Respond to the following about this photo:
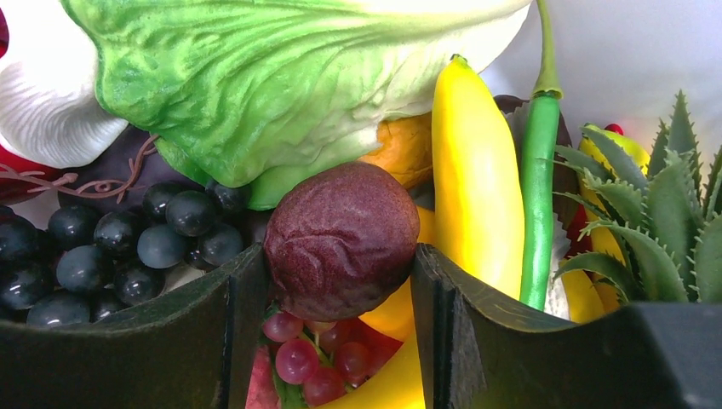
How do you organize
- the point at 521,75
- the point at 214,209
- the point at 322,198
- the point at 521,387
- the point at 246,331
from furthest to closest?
the point at 521,75
the point at 214,209
the point at 322,198
the point at 246,331
the point at 521,387

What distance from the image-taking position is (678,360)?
31 millimetres

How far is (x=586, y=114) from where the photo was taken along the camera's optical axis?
0.18 meters

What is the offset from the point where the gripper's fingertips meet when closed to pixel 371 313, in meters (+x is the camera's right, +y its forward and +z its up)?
(0.013, 0.019, -0.031)

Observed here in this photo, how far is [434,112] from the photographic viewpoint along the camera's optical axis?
0.460 ft

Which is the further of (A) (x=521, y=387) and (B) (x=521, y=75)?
(B) (x=521, y=75)

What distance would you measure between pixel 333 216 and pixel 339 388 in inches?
3.50

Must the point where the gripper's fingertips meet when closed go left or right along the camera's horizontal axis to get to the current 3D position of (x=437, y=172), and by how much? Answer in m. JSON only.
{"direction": "right", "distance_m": 0.037}

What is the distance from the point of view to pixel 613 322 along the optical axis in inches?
1.49

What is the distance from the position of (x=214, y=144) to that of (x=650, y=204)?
148 millimetres

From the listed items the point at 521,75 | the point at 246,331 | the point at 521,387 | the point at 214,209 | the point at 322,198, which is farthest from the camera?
the point at 521,75

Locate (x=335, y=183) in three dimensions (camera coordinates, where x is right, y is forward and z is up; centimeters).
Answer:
(-0.9, 13.1, 0.9)

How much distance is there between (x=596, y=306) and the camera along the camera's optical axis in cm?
17.5

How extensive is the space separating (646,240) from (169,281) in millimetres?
196

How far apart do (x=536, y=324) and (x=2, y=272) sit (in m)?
0.17

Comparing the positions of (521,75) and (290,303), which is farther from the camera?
(521,75)

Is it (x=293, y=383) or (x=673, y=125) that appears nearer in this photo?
(x=673, y=125)

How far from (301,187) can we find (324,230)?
2.1cm

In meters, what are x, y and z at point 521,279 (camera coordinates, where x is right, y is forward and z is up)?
(0.061, 0.141, -0.027)

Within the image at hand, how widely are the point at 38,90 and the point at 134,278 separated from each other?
0.07m

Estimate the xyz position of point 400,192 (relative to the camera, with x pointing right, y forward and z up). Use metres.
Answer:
(0.014, 0.136, 0.006)

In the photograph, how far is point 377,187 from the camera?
0.13 meters

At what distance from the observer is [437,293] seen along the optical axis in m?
0.10

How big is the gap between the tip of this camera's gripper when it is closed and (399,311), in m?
0.04

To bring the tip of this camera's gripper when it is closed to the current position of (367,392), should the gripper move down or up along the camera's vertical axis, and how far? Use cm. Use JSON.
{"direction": "down", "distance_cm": 5.9}

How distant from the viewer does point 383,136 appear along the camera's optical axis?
0.550 ft

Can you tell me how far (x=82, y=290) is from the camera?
5.49 inches
